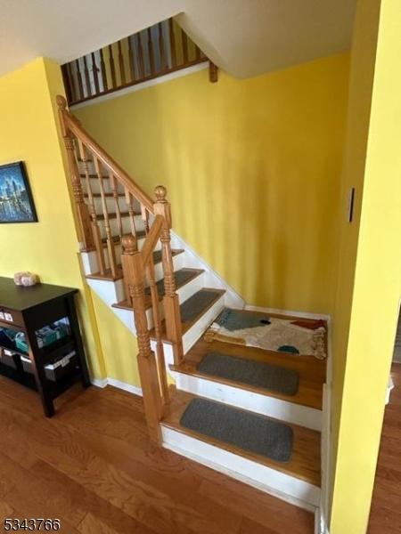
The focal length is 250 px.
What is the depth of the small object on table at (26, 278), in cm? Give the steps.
Endpoints: (13, 279), (39, 278)
Real size ≈ 20.7 cm
Apparent size = √((39 − 13)² + (279 − 278)²) = 26 px
Distance from the camera = focal length × real size / apparent size = 250 × 20.7 / 26 = 199.0 cm
